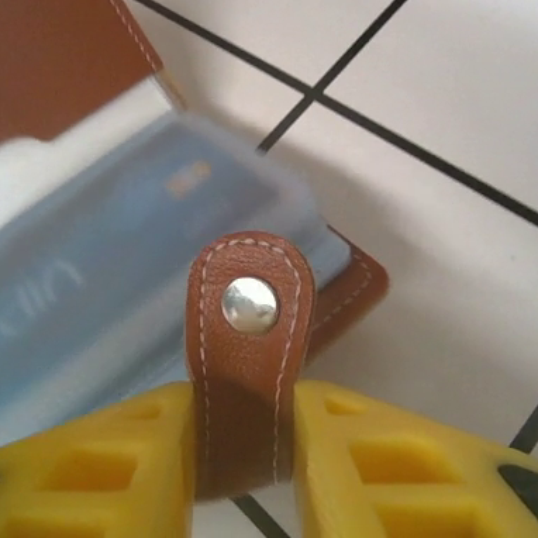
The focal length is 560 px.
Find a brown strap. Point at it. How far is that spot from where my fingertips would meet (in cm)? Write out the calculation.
Where the fingertips would meet: pixel (245, 411), depth: about 9.3 cm
Brown strap: pixel (244, 375), depth: about 8.7 cm
Ahead = object depth - fingertip depth = 8.7 - 9.3 = -0.6 cm
Right of the fingertips: about 0.0 cm
Down from the fingertips: about -0.8 cm
Straight-line distance = sqrt(ahead^2 + right^2 + down^2) = sqrt((-0.6)^2 + 0.0^2 + (-0.8)^2) = 1.0 cm
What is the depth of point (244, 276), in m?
0.084
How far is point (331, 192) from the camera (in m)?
0.160
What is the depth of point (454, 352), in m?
0.133
